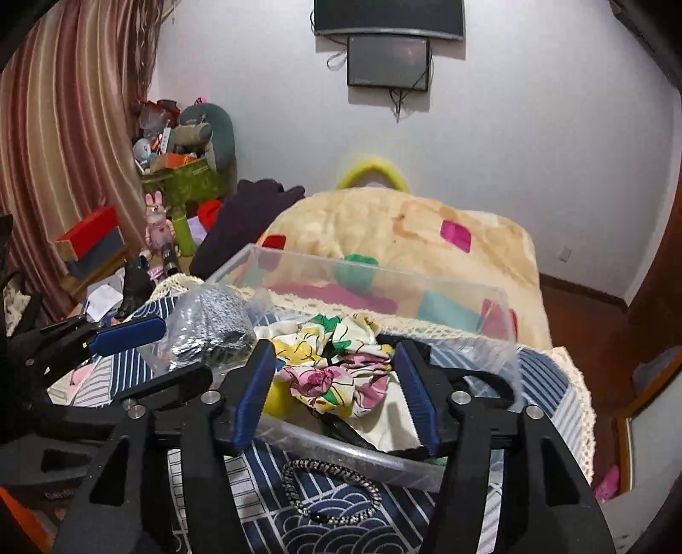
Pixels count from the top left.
**Question:** Which is closer to the camera if you compare the point at <156, 294> and the cream patterned blanket at <405, 230>?
**Answer:** the point at <156, 294>

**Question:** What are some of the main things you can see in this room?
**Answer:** A bed, blanket, curtain, plastic bin and wall-mounted screen

**Question:** Depth reading at the floral cloth at <337, 366>?
**Answer:** 14.4 centimeters

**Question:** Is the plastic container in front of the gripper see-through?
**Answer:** Yes, the container is clear plastic.

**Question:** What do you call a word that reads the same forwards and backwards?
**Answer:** A palindrome

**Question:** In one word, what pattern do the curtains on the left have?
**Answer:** Striped

